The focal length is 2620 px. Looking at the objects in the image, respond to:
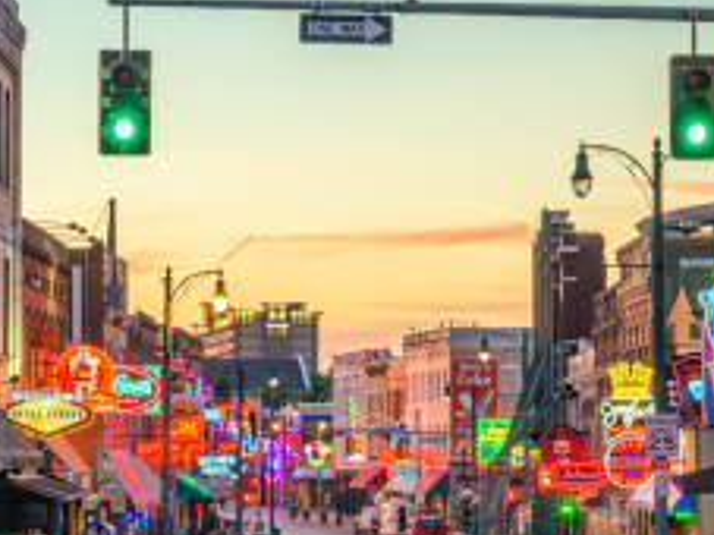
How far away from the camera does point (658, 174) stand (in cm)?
4994

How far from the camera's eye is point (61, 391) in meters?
62.1

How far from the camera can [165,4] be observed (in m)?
25.0

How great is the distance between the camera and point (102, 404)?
62.7m

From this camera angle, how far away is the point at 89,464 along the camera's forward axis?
7873 centimetres

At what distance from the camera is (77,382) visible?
207ft

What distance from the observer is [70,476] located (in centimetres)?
7548
